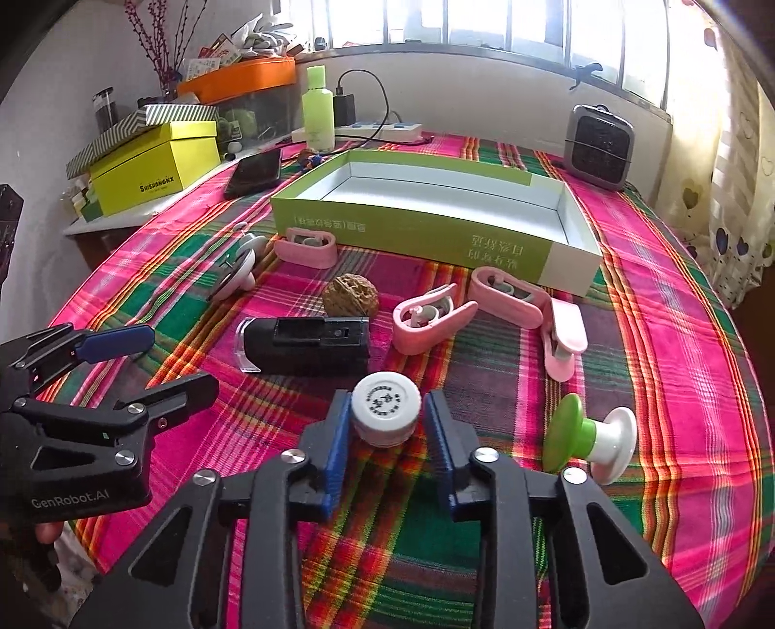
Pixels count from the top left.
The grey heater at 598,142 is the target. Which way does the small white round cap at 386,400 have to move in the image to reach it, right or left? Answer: right
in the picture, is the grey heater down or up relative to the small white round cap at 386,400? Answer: up
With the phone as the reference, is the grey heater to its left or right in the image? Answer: right
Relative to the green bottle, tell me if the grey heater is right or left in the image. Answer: right
